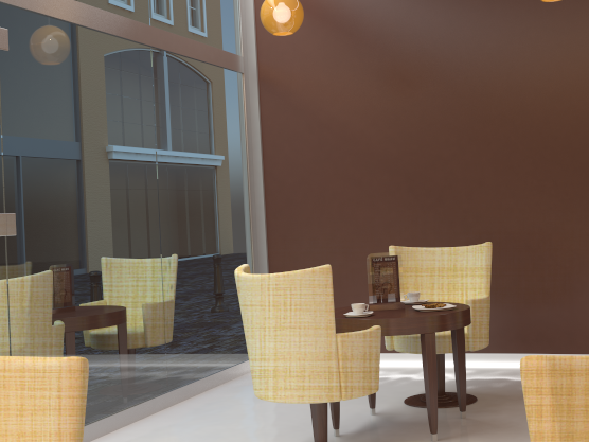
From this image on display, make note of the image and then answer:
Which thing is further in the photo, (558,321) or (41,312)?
(558,321)

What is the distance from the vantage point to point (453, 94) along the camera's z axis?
24.4ft

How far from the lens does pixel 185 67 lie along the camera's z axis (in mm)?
7019

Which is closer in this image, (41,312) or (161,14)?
(41,312)

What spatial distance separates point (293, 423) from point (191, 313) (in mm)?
1465

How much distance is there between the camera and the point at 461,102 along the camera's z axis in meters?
7.42

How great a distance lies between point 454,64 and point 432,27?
0.36 metres

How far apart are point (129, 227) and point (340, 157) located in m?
2.27

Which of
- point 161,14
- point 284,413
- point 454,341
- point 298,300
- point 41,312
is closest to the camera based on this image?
point 298,300

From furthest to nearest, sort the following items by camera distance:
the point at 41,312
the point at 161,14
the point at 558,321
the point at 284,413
the point at 558,321 → the point at 161,14 → the point at 284,413 → the point at 41,312

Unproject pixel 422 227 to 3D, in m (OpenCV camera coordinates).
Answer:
(1.03, 0.05, 7.57)

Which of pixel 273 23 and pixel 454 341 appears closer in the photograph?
pixel 454 341

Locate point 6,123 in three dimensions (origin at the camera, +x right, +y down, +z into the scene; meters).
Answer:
(-1.54, -0.53, 5.07)

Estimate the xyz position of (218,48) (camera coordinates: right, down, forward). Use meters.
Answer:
(-0.61, -1.40, 7.57)

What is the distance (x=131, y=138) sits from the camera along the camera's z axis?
6258 millimetres

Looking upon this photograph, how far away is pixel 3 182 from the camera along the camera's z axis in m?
5.03

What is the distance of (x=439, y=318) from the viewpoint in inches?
202

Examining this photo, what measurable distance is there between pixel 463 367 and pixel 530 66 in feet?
8.86

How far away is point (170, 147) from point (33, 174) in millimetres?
1597

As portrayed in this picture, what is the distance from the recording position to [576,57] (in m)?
7.01

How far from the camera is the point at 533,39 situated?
7.15 meters

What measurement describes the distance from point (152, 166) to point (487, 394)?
2.74 metres

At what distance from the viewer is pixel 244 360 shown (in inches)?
305
